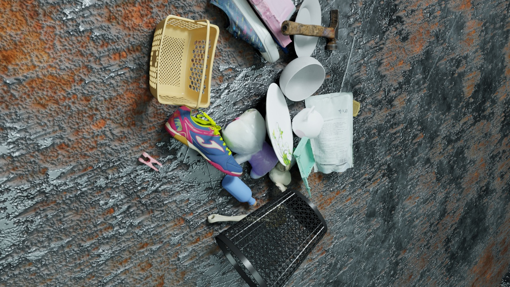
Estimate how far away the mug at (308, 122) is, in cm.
108.9
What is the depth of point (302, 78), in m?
1.011
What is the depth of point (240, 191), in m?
1.024
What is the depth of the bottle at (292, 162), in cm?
110.7
